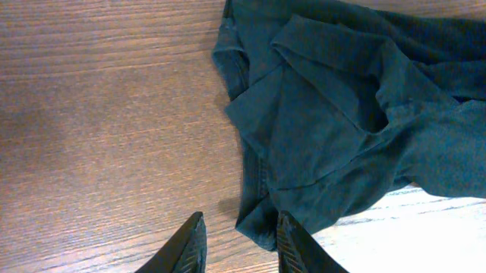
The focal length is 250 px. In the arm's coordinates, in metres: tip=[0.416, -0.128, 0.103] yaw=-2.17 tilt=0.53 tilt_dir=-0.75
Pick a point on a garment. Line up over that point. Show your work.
Garment: pixel (355, 80)
Going straight down, the gripper lands at: (231, 186)
Error right in the image ≈ 0.102 m
Error up in the image ≈ 0.090 m
Image right, in the arm's axes = (cos(yaw), sin(yaw)) = (cos(-2.17), sin(-2.17)) = (-0.564, -0.826)
Image up, in the arm's axes = (-sin(yaw), cos(yaw)) = (0.826, -0.564)
Move = error right × image right + error up × image up = 0.102 × (-0.564, -0.826) + 0.090 × (0.826, -0.564) = (0.017, -0.135) m
New position = tip + move = (0.416, -0.128) + (0.017, -0.135) = (0.433, -0.263) m
Distance to move = √(0.017² + (-0.135)²) = 0.136 m
Already lined up (within 0.02 m)? 0.136 ≥ 0.02, so no
